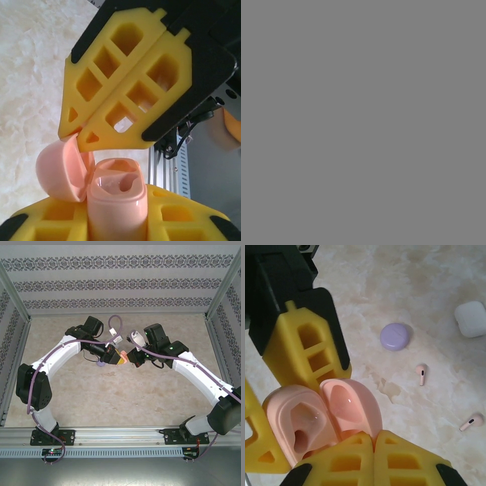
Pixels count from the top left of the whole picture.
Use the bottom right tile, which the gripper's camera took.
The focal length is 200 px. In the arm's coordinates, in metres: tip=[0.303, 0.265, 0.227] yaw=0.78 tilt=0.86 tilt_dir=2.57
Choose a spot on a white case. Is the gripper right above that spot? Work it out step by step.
White case: pixel (472, 319)
Spot straight below the gripper: (410, 444)
Offset right in the image ≈ 0.112 m
Offset up in the image ≈ 0.180 m
Image right, in the arm's axes = (cos(yaw), sin(yaw)) = (cos(0.78), sin(0.78)) = (0.711, 0.703)
Image up, in the arm's axes = (-sin(yaw), cos(yaw)) = (-0.703, 0.711)
Move = offset right * image right + offset up * image up = 0.112 * (0.711, 0.703) + 0.180 * (-0.703, 0.711) = (-0.047, 0.207) m
New position = tip + move = (0.303, 0.265) + (-0.047, 0.207) = (0.256, 0.472) m
Distance to move = sqrt((-0.047)^2 + 0.207^2) = 0.212 m
Lined up (within 0.02 m)? 0.212 >= 0.02, so no
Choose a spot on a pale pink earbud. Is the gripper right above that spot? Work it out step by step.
Pale pink earbud: pixel (421, 374)
Spot straight below the gripper: (410, 444)
Offset right in the image ≈ 0.026 m
Offset up in the image ≈ 0.101 m
Image right, in the arm's axes = (cos(yaw), sin(yaw)) = (cos(0.78), sin(0.78)) = (0.711, 0.703)
Image up, in the arm's axes = (-sin(yaw), cos(yaw)) = (-0.703, 0.711)
Move = offset right * image right + offset up * image up = 0.026 * (0.711, 0.703) + 0.101 * (-0.703, 0.711) = (-0.053, 0.090) m
New position = tip + move = (0.303, 0.265) + (-0.053, 0.090) = (0.250, 0.355) m
Distance to move = sqrt((-0.053)^2 + 0.090^2) = 0.104 m
Lined up (within 0.02 m)? 0.104 >= 0.02, so no
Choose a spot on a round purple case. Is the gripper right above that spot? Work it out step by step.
Round purple case: pixel (394, 336)
Spot straight below the gripper: (410, 444)
Offset right in the image ≈ -0.011 m
Offset up in the image ≈ 0.167 m
Image right, in the arm's axes = (cos(yaw), sin(yaw)) = (cos(0.78), sin(0.78)) = (0.711, 0.703)
Image up, in the arm's axes = (-sin(yaw), cos(yaw)) = (-0.703, 0.711)
Move = offset right * image right + offset up * image up = -0.011 * (0.711, 0.703) + 0.167 * (-0.703, 0.711) = (-0.125, 0.111) m
New position = tip + move = (0.303, 0.265) + (-0.125, 0.111) = (0.178, 0.376) m
Distance to move = sqrt((-0.125)^2 + 0.111^2) = 0.167 m
Lined up (within 0.02 m)? 0.167 >= 0.02, so no
